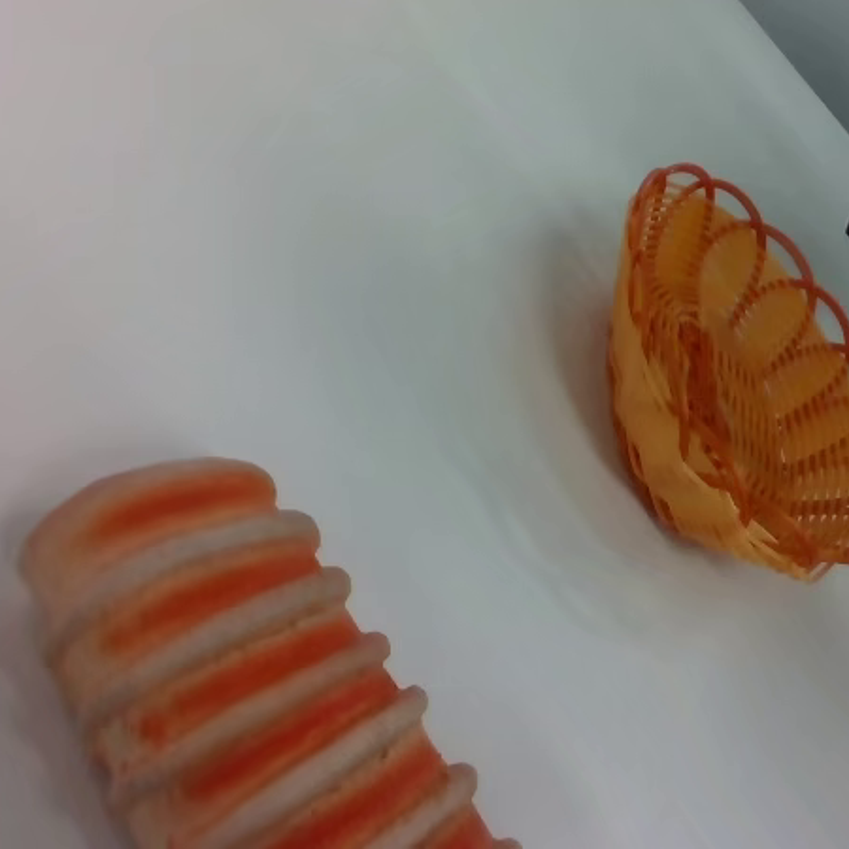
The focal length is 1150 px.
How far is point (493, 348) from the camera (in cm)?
40.9
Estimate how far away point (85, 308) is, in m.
0.309
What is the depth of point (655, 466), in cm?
39.2
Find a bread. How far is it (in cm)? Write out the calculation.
Position in the image: (236, 706)
Edge pixels: (110, 784), (356, 629)
Apparent span = √((356 - 110)² + (784 - 629)²) = 291 px
Physical span ≈ 6.1 cm
Distance = focal length · physical span / apparent span = 1150 · 6.1 / 291 = 24.1 cm
